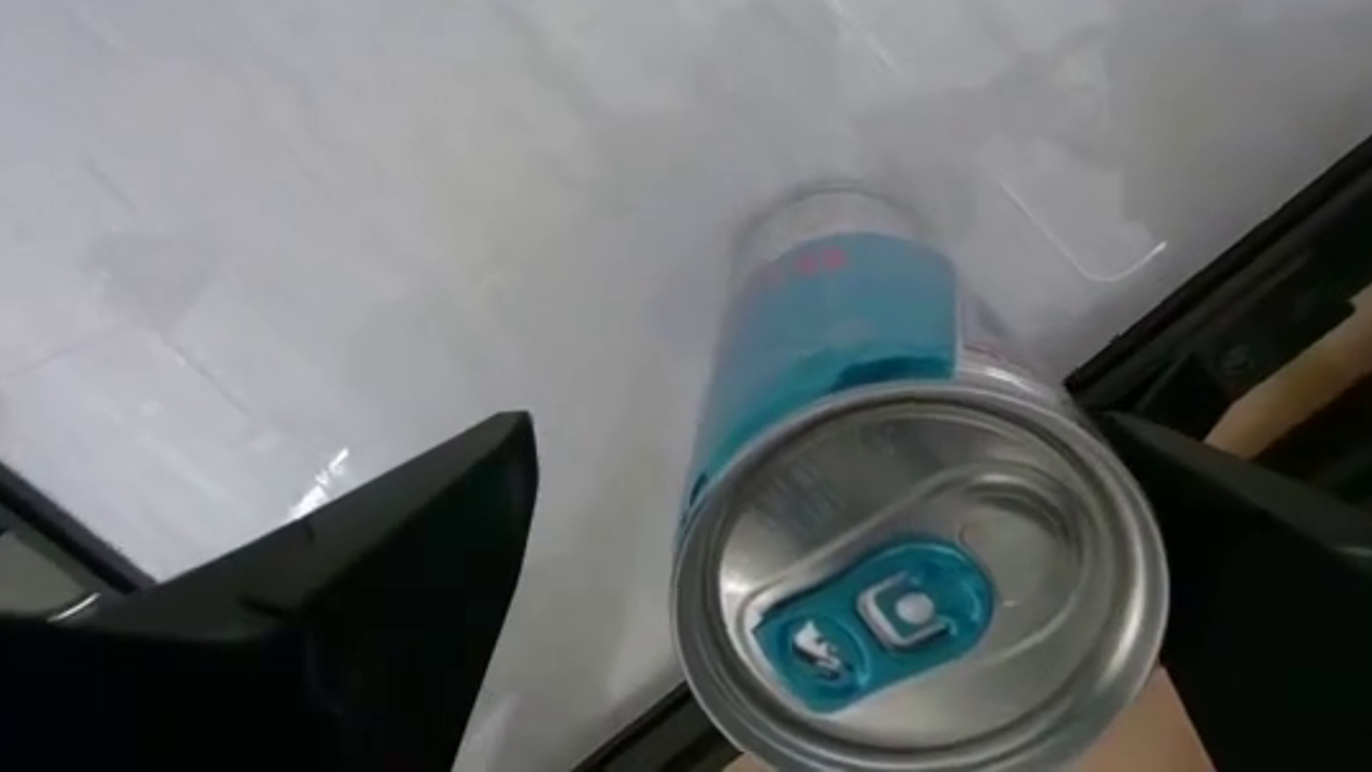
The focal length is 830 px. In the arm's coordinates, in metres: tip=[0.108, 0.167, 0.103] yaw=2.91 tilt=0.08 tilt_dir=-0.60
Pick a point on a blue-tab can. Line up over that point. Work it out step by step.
Blue-tab can: at (918, 576)
Spot straight below the gripper: (823, 454)
Error right in the image: about 0.010 m
Error up in the image: about -0.003 m
Image right, in the arm's axes = (cos(yaw), sin(yaw)) = (cos(2.91), sin(2.91)) = (-0.973, 0.230)
Image up, in the arm's axes = (-sin(yaw), cos(yaw)) = (-0.230, -0.973)
Move = error right * image right + error up * image up = 0.010 * (-0.973, 0.230) + (-0.003) * (-0.230, -0.973) = (-0.009, 0.005) m
Target = tip + move = (0.108, 0.167) + (-0.009, 0.005) = (0.099, 0.172) m
Distance to move = sqrt((-0.009)^2 + 0.005^2) = 0.010 m
Lined up to begin with (within 0.02 m)? 0.010 < 0.02, so yes
